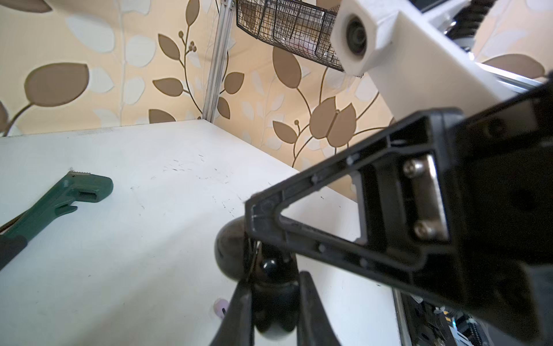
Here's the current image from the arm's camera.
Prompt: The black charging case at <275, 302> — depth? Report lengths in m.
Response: Around 0.076 m

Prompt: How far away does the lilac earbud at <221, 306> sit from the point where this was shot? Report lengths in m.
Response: Around 0.226 m

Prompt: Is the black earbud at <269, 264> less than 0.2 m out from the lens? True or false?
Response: True

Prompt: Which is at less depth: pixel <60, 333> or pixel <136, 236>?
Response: Pixel <60, 333>

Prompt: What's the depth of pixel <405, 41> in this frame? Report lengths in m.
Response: Around 0.092 m

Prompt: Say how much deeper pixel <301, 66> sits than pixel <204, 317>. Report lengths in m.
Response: Around 0.416 m

